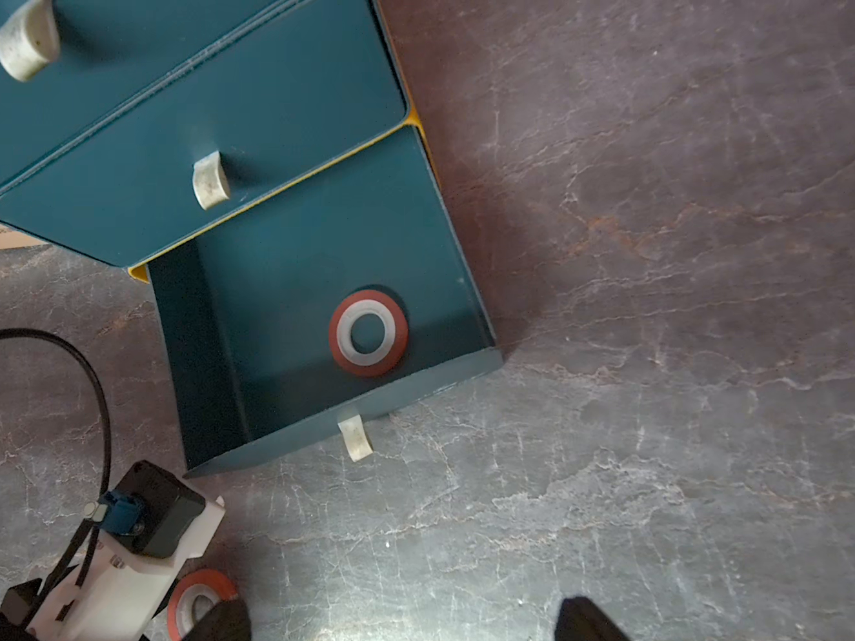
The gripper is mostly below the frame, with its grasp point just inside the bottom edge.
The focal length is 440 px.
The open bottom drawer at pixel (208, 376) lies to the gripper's left.
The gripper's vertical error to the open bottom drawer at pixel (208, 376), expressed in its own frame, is 4.0 cm down.
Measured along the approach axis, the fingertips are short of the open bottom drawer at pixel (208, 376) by 19.6 cm.
